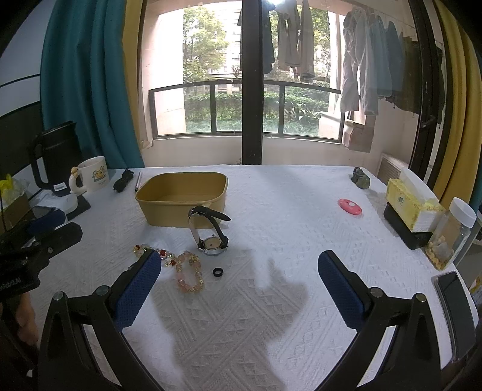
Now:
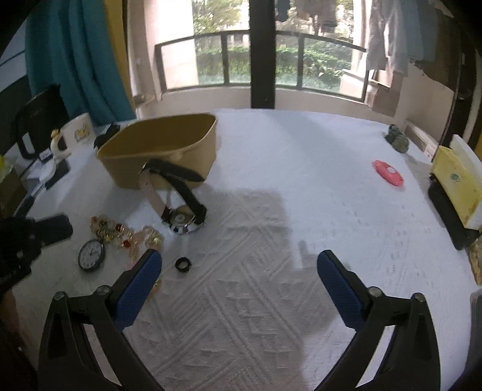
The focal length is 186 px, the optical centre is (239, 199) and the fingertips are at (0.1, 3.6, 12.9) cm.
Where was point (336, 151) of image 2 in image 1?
[310, 196]
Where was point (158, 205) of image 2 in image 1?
[196, 237]
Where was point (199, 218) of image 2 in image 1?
[224, 245]
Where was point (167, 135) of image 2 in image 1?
[185, 186]
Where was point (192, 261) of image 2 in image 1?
[223, 270]
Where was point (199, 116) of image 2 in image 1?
[214, 174]
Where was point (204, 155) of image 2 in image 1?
[221, 203]
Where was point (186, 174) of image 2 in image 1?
[220, 216]
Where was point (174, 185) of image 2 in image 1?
[212, 223]
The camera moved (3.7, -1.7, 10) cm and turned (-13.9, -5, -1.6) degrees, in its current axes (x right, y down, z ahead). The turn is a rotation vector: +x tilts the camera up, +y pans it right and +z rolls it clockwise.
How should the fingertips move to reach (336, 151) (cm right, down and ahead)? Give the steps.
In image 1: (310, 196)
Lens distortion: too large to triangulate
Estimated depth ≈ 25.1 cm
Right of the camera ≈ 14.8 cm
Down from the camera ≈ -7.3 cm
From the fingertips = (right, down, depth) − fingertips = (14.8, -7.3, 25.1) − (0.1, 3.6, 12.9) = (14.7, -10.9, 12.2) cm
Between the fingers? no
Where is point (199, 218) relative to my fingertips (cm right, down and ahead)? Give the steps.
In image 1: (224, 245)
Lens distortion: small
Without the rotation = (224, 245) rotated by (13.9, 5, 1.6) degrees = (240, 199)
Parallax in x = 240 − 199 = 41 px
Pixels from centre = 240 − 239 = 1 px
Depth = (focal length × move right − pixels from centre × move ahead) / parallax = (186 × 3.7 − 1 × 10) / 41 = (688.2 − 10) / 41 = 678.2 / 41 = 16.5 cm
Right of the camera ≈ -3.7 cm
Down from the camera ≈ 1.8 cm
From the fingertips = (right, down, depth) − fingertips = (-3.7, 1.8, 16.5) − (0.1, 3.6, 12.9) = (-3.8, -1.8, 3.6) cm
Between the fingers? no
